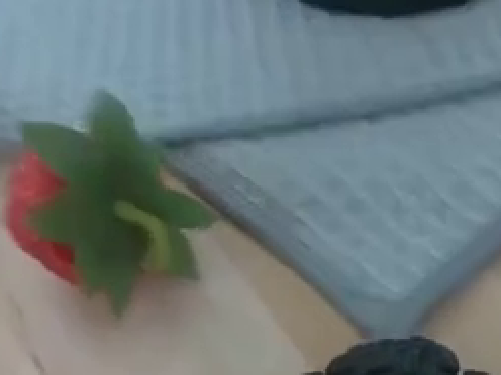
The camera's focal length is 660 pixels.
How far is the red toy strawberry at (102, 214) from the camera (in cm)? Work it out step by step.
Physical span: about 3.6 cm
Edge pixels: (28, 123), (149, 271)
Span in pixels = sqrt((149 - 28)^2 + (271 - 123)^2) = 191 px
Distance = focal length * physical span / span in pixels = 660 * 3.6 / 191 = 12.4 cm
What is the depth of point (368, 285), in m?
0.14
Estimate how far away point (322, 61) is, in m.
0.17
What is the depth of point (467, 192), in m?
0.15
